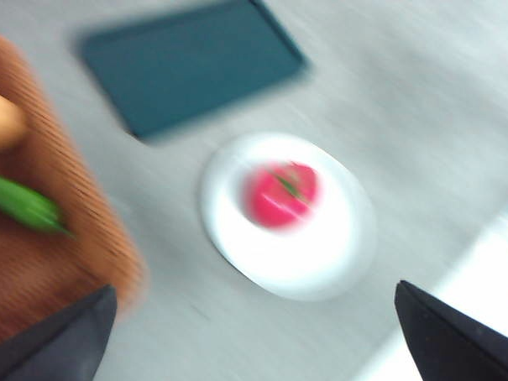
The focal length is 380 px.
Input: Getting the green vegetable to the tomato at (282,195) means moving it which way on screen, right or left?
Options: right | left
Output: right
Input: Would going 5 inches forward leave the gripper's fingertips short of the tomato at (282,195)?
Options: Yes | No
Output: Yes
